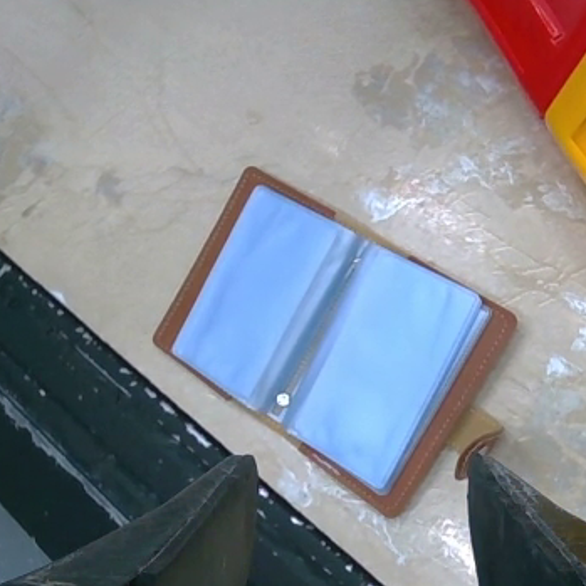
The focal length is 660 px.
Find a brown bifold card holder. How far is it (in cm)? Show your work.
Pixel: (311, 346)
Opposite edges: (292, 441), (402, 251)
Size in pixels = √((402 − 292)² + (441 − 251)²) = 220 px
True size ≈ 9.9 cm
Depth = focal length × true size / size in pixels = 660 × 9.9 / 220 = 29.7 cm
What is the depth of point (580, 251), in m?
0.273
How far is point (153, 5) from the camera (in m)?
0.358
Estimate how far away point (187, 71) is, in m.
0.348
